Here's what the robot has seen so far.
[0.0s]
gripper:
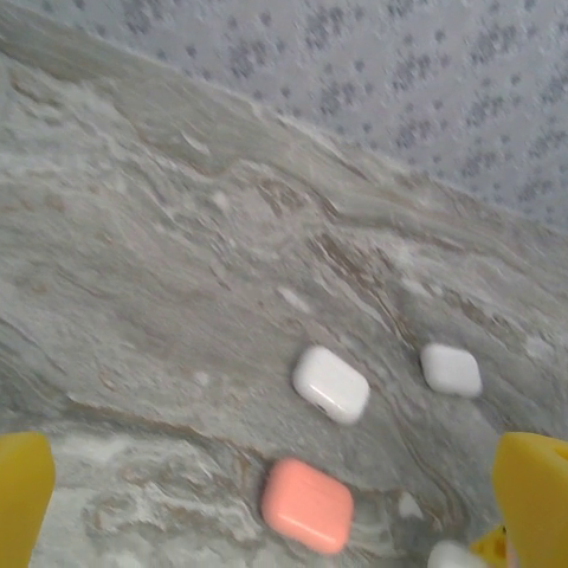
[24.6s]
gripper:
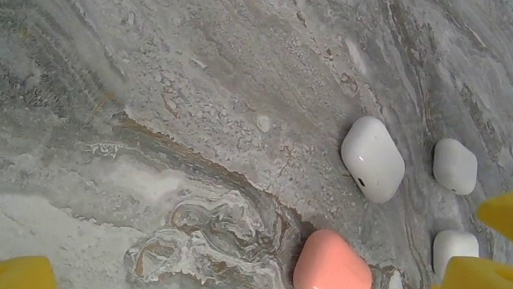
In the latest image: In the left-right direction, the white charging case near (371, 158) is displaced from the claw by 9 cm right.
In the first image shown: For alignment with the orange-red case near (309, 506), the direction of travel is right.
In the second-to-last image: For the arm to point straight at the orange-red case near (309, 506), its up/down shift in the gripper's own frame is 17 cm down.
